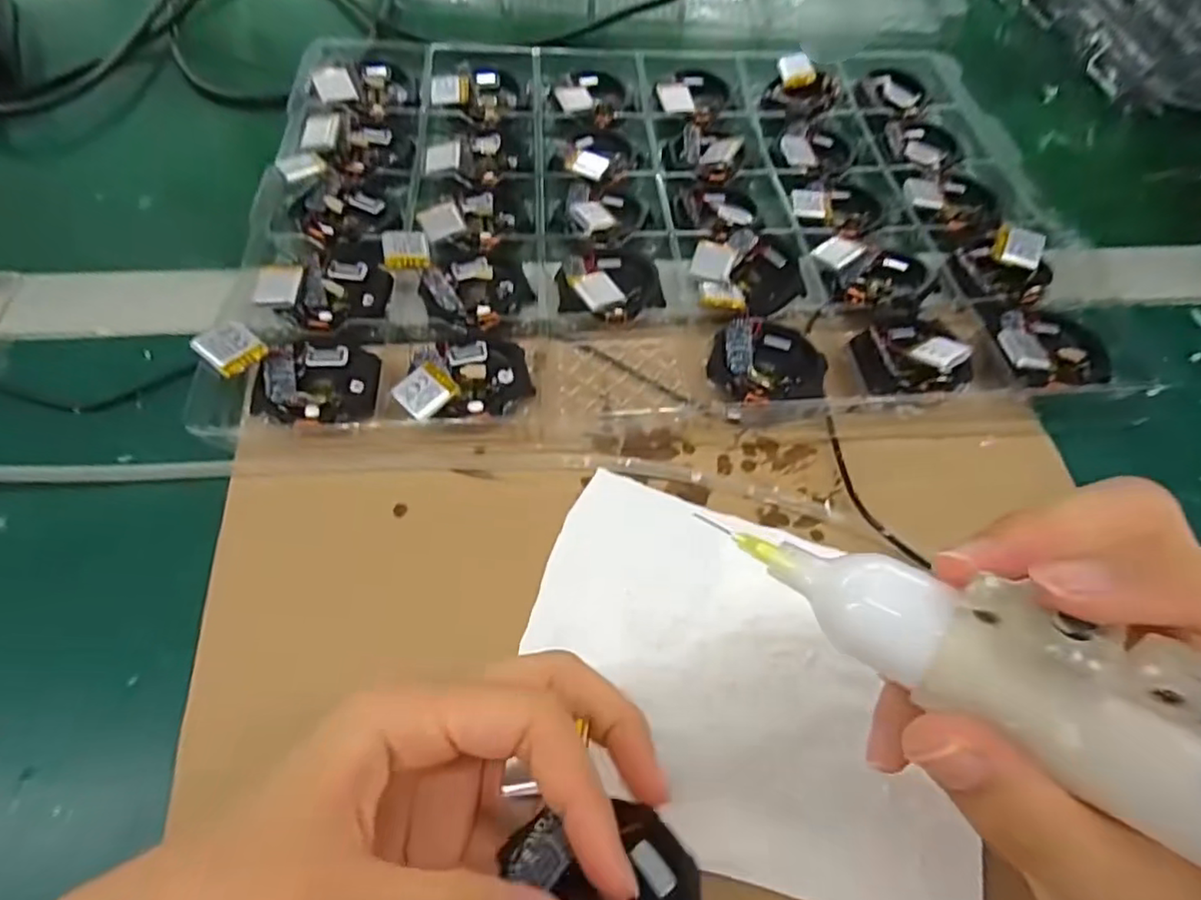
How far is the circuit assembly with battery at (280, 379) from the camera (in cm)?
26.3
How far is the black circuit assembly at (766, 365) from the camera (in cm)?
28.5
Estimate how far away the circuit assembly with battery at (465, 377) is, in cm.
27.4
